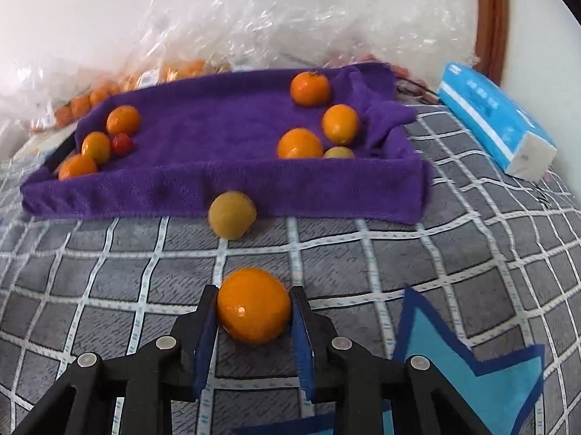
Question: To look directly at the small red fruit at (122, 142), should a person facing the camera head-on turn right or left?
[A] left
[B] right
Answer: [B]

Question: Which direction, right or left, would the yellowish fruit at (232, 215) need to go to end up on the other side of the small red fruit at (122, 142) as seen by the camera?
[A] left
[B] right
Answer: [A]

Question: Panning which way, right or left, would be sensible if you want the checked cloth at (120, 299) centred in the shot?
[A] left
[B] right
Answer: [A]

Question: Is it correct to say that the small red fruit at (122, 142) sits farther from the camera than the yellowish fruit at (232, 215)?
[A] yes
[B] no
Answer: [A]

